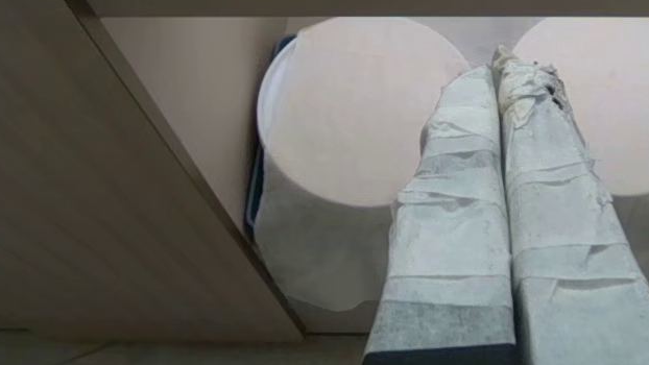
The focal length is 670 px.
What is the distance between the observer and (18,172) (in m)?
0.599

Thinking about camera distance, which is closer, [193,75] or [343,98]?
[193,75]

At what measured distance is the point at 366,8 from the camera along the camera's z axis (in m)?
0.382

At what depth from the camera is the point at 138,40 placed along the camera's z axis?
47.8 cm

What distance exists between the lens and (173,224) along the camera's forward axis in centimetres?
68.1

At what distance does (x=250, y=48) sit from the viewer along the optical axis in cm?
73.7

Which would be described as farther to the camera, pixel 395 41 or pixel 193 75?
pixel 395 41

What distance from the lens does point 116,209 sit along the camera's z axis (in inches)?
25.74

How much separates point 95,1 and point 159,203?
0.258 meters

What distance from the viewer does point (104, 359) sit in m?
1.169

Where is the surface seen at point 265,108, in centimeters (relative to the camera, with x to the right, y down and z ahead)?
(-6.2, -8.1, 74.4)

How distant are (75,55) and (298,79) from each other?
1.136 feet

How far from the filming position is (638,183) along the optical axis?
0.640m

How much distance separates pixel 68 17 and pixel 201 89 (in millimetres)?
203

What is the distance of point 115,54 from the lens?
450 mm

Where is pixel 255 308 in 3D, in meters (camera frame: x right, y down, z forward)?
(-0.087, 0.164, 0.927)

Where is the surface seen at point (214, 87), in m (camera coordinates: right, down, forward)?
(-0.099, -0.089, 0.636)

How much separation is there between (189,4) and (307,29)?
0.386 m

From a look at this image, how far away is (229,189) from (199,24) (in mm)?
168

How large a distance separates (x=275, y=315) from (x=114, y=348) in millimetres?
358
